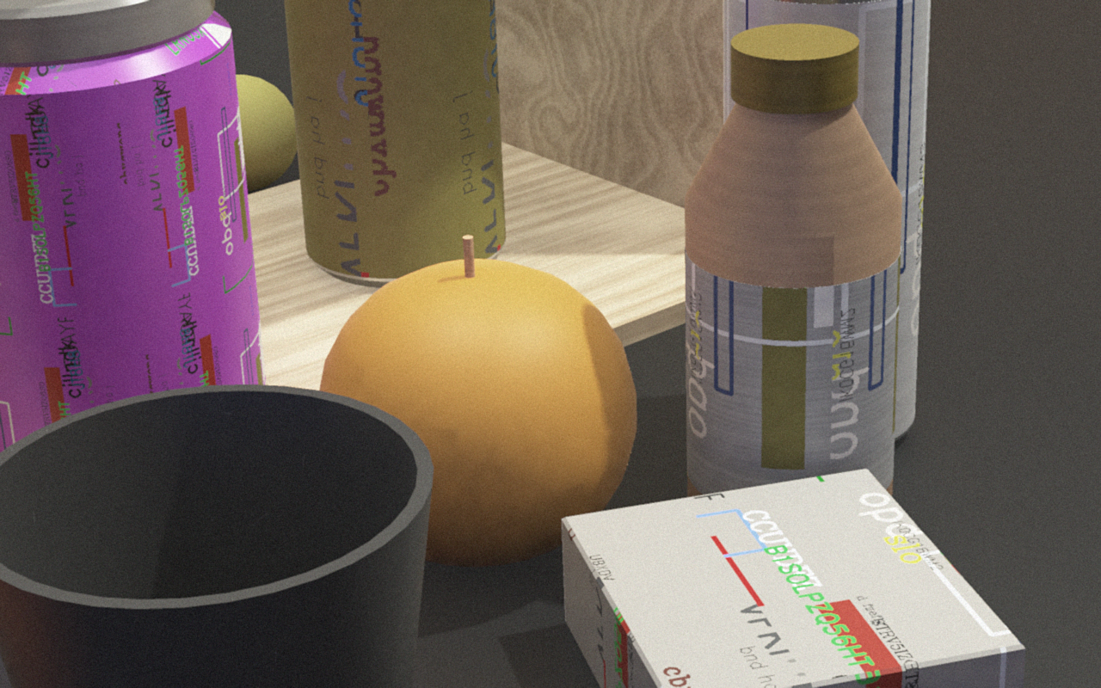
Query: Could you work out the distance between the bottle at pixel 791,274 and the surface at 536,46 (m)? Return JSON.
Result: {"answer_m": 0.303}
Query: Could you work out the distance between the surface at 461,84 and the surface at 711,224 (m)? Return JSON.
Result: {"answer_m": 0.180}
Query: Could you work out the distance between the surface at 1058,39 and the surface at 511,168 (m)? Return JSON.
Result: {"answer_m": 0.288}
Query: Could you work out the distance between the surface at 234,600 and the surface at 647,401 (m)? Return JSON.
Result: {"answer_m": 0.281}
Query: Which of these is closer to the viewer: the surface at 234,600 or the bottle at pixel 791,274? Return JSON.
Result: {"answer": "surface at 234,600"}
